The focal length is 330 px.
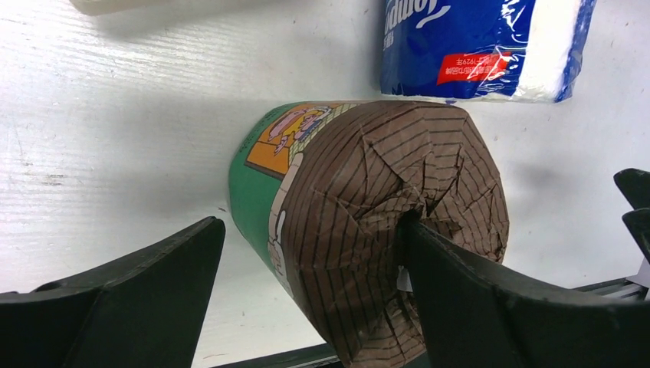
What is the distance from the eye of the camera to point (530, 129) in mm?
334

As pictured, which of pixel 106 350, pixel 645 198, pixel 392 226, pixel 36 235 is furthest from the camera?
pixel 645 198

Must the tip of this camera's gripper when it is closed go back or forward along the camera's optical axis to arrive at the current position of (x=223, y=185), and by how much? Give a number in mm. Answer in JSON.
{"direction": "forward", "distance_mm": 59}

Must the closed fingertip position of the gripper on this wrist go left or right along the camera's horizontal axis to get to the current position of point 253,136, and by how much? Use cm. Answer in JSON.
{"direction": "left", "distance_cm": 3.5}

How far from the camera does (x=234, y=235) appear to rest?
8.71 inches

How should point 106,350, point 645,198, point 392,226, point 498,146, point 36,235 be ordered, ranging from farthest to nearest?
1. point 498,146
2. point 645,198
3. point 36,235
4. point 392,226
5. point 106,350

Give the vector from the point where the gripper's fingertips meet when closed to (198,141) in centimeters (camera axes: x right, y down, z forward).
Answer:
(-6.8, -4.4, 4.5)

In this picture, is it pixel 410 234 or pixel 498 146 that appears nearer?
pixel 410 234

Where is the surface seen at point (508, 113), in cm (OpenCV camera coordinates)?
(17.6, -7.0, 31.2)

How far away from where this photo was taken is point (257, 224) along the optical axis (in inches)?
6.10

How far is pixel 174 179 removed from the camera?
0.194m

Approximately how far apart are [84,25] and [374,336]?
19.3 cm

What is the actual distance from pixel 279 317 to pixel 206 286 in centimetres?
14.1

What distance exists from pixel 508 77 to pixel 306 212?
122 mm

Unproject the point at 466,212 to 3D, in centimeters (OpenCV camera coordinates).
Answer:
(6.2, 1.1, 14.3)

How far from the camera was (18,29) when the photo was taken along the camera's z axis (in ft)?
0.482

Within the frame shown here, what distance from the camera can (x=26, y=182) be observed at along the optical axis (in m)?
0.163

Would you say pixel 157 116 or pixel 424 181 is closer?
pixel 424 181

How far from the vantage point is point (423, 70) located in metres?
0.175

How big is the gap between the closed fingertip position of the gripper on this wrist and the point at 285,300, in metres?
0.128

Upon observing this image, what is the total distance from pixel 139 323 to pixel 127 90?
0.440 feet

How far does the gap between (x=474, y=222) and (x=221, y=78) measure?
0.155 meters

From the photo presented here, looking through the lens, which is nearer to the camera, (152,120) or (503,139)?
(152,120)

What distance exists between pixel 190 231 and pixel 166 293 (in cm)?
2.7

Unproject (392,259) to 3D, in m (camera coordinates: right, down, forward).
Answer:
(0.027, 0.027, 0.127)

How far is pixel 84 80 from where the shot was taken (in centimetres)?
16.2

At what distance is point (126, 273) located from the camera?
0.084 metres
